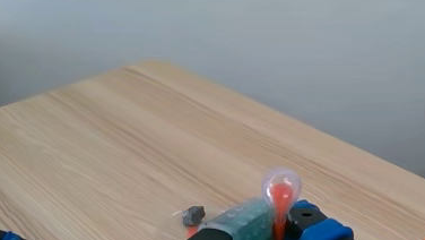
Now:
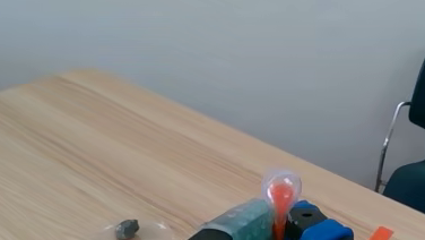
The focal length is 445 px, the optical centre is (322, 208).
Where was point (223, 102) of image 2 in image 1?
[280, 94]
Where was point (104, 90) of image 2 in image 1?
[170, 81]
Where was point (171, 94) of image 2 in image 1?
[230, 86]
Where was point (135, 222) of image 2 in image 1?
[201, 209]
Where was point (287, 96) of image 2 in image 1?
[344, 88]
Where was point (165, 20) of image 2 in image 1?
[226, 13]
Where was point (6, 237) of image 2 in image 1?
[83, 220]
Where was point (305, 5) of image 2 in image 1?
out of view
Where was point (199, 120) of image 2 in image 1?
[260, 111]
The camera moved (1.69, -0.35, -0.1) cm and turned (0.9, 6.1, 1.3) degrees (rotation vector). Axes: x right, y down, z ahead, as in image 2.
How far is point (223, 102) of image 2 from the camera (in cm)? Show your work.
In image 1: (280, 94)
Lens distortion: small
With the camera's turn undone = (280, 94) rotated by (-0.9, -6.1, -1.3) degrees = (229, 101)
Shift in x = 229 − 223 = 6 px, too small to triangulate
Depth ≈ 115.7 cm
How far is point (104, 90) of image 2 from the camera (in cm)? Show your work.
In image 1: (170, 81)
Lens distortion: small
With the camera's turn undone = (170, 81) rotated by (-0.9, -6.1, -1.3) degrees = (113, 87)
Shift in x = 113 − 104 = 9 px, too small to triangulate
Depth ≈ 77.1 cm
